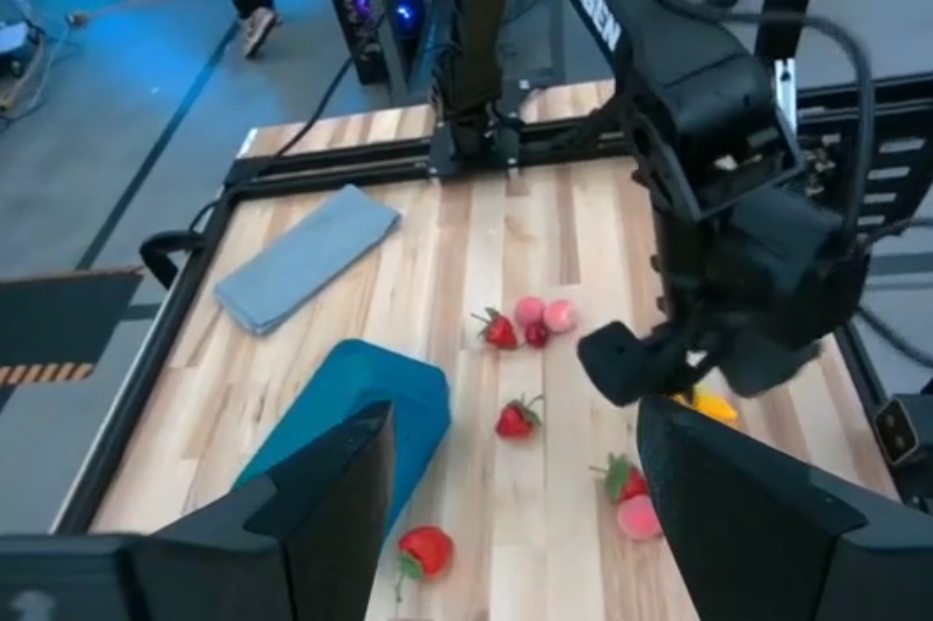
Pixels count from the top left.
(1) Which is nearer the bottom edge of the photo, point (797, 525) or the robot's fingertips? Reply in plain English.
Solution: Point (797, 525) is nearer the bottom of the photo than the robot's fingertips.
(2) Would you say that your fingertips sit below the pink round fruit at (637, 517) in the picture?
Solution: No.
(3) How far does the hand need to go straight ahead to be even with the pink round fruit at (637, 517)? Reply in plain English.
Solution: Approx. 27.4 cm.
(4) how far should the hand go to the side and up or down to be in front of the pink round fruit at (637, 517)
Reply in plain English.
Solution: The offset is 12.8 cm to the right and 24.3 cm down.
